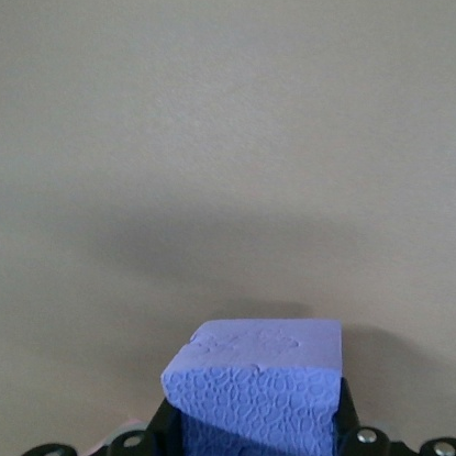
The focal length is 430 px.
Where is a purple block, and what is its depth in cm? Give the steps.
Position in the image: (254, 384)
Edge pixels: (183, 412), (337, 410)
Size in pixels = sqrt((337 - 183)**2 + (412 - 410)**2) = 154 px
True size ~ 4.7 cm
Distance from the camera = focal length * true size / size in pixels = 430 * 4.7 / 154 = 13.1 cm
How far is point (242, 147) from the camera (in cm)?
22.2
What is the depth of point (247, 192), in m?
0.223
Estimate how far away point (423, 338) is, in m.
0.207
